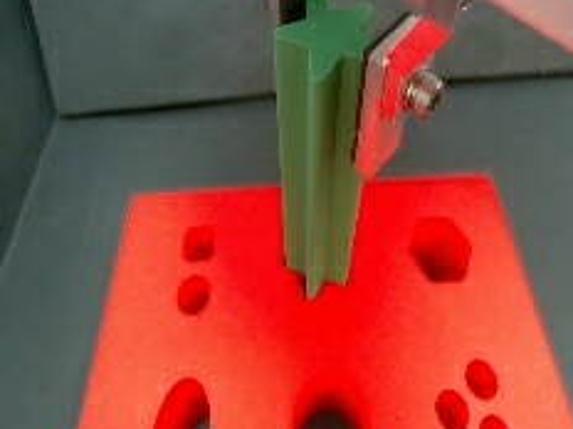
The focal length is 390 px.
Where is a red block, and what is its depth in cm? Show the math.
Location: (435, 351)
Edge pixels: (100, 340), (544, 340)
Size in the image = 544 - 100 = 444 px
True size ≈ 22.7 cm
Depth = focal length * true size / size in the image = 390 * 22.7 / 444 = 19.9 cm
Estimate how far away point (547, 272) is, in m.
0.27
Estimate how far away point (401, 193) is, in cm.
24.1
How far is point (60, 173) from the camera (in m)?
0.32
